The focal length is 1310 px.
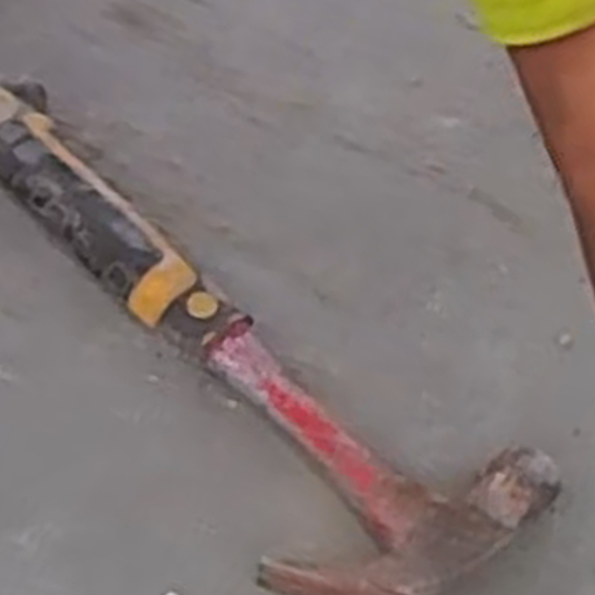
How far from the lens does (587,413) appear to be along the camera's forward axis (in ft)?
1.623

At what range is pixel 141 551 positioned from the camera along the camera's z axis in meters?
0.453

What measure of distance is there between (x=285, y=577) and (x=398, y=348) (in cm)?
10.8

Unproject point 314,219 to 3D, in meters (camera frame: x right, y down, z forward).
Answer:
(0.006, -0.031, 0.538)

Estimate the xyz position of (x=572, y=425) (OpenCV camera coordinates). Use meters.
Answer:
(0.100, 0.047, 0.492)

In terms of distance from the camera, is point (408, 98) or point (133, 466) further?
point (408, 98)

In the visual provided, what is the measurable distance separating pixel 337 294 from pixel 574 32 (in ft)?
0.870

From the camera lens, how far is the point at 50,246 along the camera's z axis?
1.713ft

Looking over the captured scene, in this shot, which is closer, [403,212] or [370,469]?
[370,469]

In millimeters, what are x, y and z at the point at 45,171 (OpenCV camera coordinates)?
(-98, -49, 510)

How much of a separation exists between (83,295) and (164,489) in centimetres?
9.1

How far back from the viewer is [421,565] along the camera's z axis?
43.5 centimetres

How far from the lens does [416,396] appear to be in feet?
1.613

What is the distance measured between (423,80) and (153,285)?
0.539ft

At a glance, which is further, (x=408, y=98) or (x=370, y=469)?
(x=408, y=98)

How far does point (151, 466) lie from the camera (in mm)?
473

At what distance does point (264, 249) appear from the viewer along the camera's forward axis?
1.740ft

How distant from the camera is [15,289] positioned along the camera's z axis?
512 mm

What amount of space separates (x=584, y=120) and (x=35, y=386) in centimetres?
28.0

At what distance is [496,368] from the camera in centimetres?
49.7

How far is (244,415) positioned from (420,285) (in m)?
0.089
